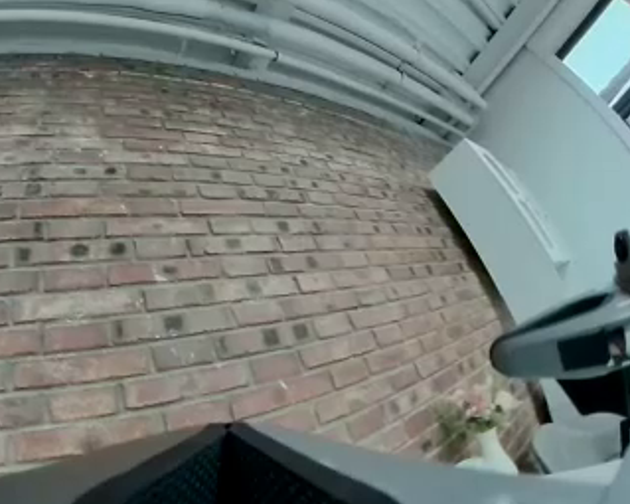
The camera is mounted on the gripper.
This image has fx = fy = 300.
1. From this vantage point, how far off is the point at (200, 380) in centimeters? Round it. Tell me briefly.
I'd estimate 46 cm.
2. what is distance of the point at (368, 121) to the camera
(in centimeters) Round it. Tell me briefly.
Its depth is about 172 cm.
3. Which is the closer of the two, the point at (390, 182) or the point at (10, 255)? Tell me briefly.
The point at (10, 255) is nearer.
